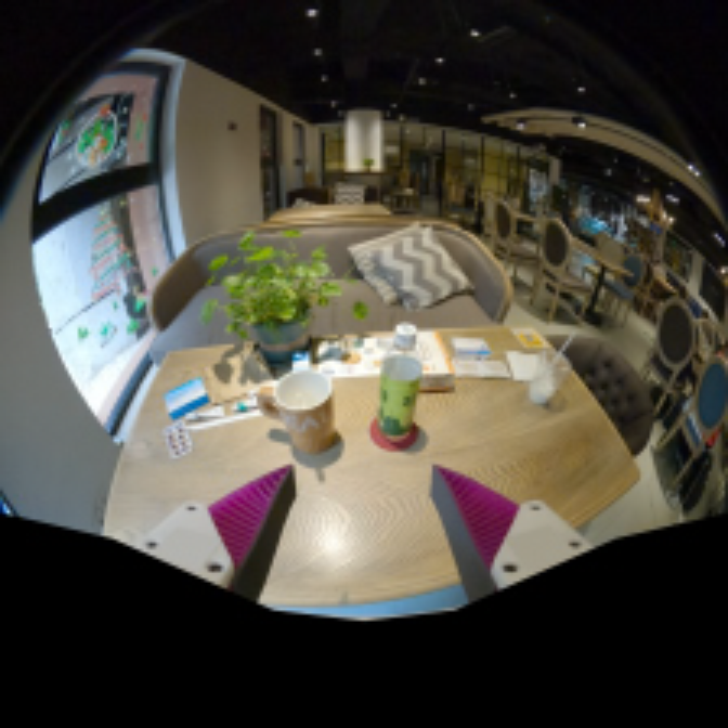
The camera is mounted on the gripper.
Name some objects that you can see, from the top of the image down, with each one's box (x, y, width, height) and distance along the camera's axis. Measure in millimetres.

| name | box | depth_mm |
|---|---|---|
| chevron throw pillow | [335, 182, 29, 23] | 3444 |
| dark tufted chair | [286, 188, 46, 20] | 3491 |
| gray sofa | [150, 214, 364, 150] | 1248 |
| chevron throw pillow | [348, 224, 74, 82] | 1426 |
| chevron throw pillow | [370, 228, 101, 81] | 1328 |
| potted green plant | [202, 231, 139, 133] | 535 |
| clear bottle | [377, 322, 45, 120] | 407 |
| blue and white box | [452, 338, 39, 23] | 687 |
| blue and white box | [292, 351, 20, 19] | 611 |
| brown and white mug | [257, 370, 78, 85] | 467 |
| blue and white box | [166, 377, 45, 42] | 532 |
| red coaster | [370, 416, 49, 36] | 497 |

